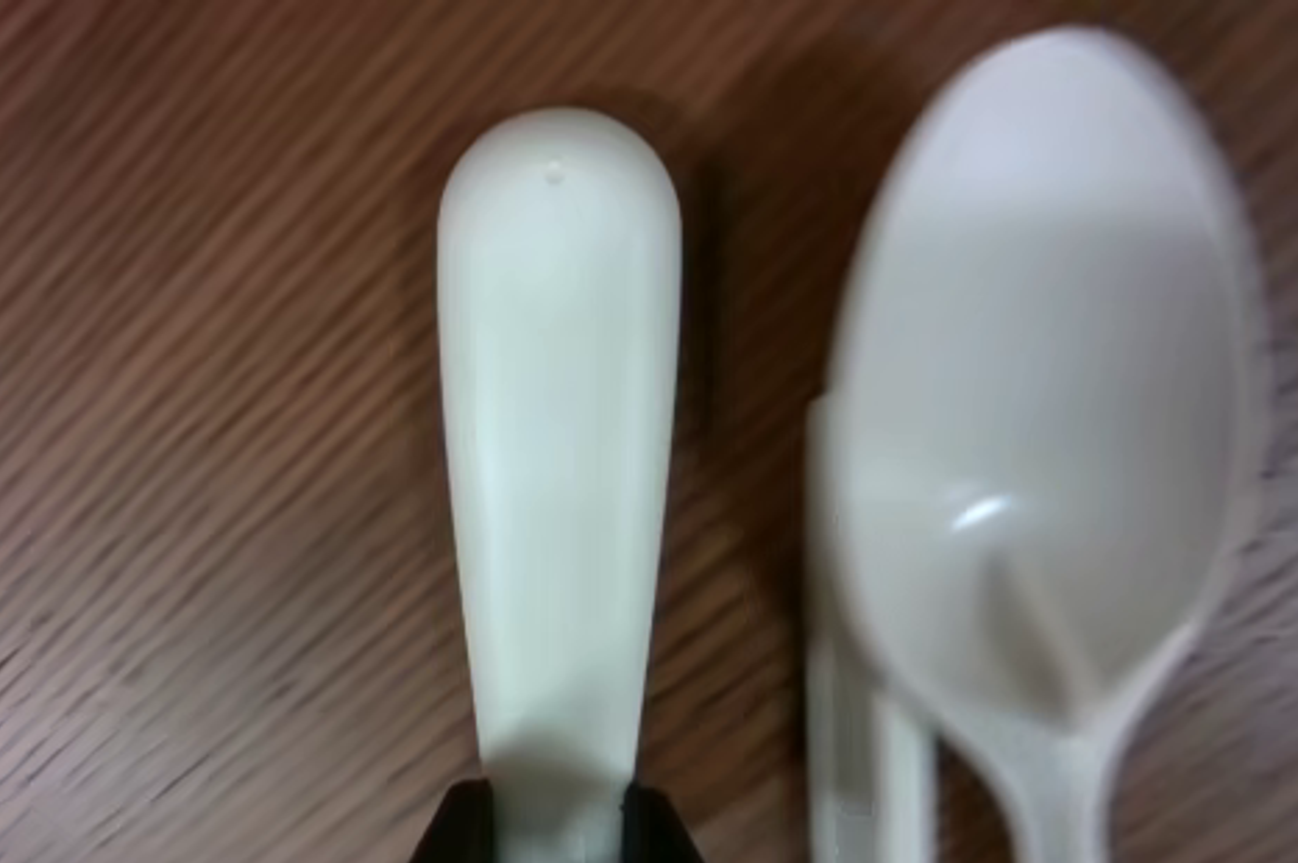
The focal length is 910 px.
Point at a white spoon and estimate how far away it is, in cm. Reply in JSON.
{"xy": [1051, 371], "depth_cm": 8.3}
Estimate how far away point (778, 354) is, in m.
0.088
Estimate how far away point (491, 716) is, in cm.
9.4
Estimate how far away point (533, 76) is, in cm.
8.5
